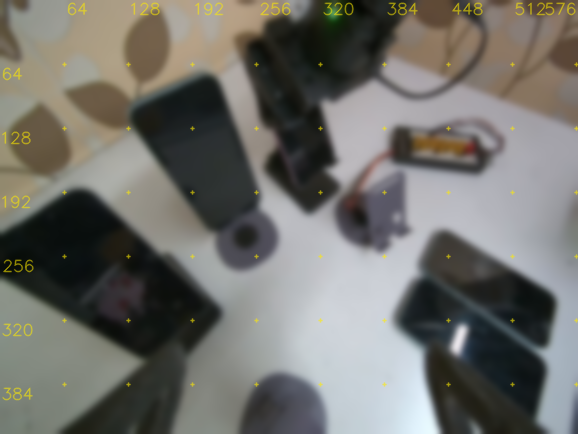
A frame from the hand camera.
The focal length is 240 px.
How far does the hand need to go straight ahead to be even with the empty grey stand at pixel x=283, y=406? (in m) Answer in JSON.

{"value_m": 0.03}

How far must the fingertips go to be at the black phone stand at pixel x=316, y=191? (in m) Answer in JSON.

{"value_m": 0.29}

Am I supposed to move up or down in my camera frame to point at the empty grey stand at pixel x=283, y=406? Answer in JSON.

{"value": "down"}

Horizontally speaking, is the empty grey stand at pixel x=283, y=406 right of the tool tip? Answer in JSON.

{"value": false}

